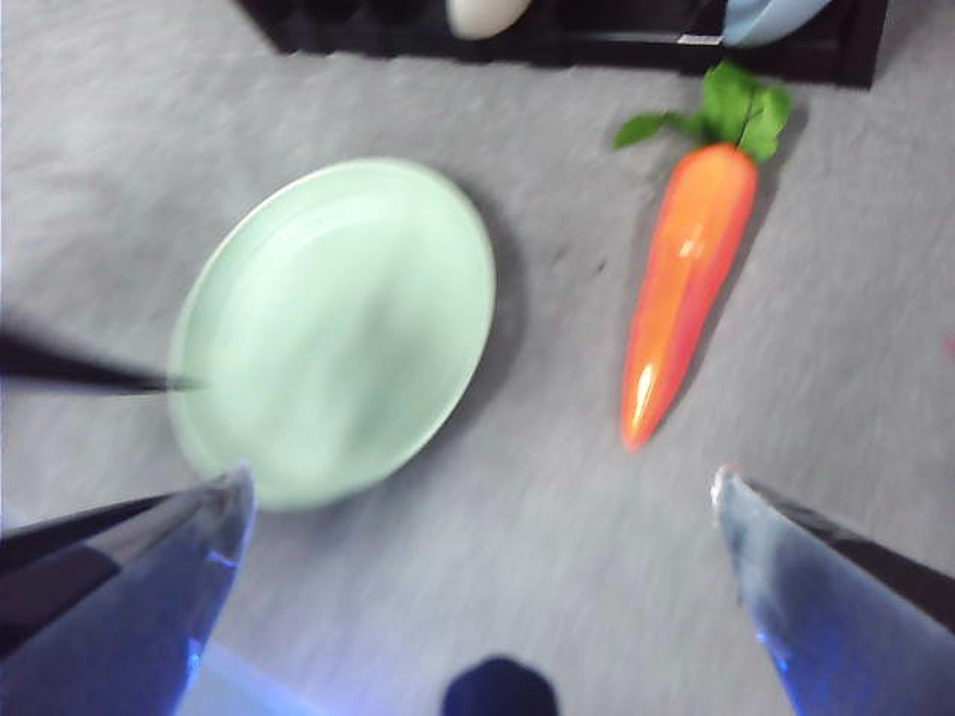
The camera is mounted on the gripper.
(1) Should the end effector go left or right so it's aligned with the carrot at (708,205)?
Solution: The answer is right.
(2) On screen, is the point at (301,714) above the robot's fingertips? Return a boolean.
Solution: False.
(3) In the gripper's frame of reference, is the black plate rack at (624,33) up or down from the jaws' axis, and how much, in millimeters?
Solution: Move the gripper 104mm up.
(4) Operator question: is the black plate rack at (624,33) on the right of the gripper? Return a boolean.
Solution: True
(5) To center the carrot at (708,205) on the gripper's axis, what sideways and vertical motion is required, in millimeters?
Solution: Shift 100mm right and 26mm up.
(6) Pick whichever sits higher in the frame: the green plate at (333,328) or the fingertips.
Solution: The green plate at (333,328) is higher in the frame.
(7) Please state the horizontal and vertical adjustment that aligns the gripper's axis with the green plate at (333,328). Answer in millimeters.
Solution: Shift 91mm left and 55mm down.
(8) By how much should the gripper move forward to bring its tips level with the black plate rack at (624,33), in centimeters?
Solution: Something like 29.7cm.
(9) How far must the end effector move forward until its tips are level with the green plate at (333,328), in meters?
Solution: 0.258m or so.
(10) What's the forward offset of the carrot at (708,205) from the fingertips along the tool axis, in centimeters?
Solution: 19.4cm ahead.
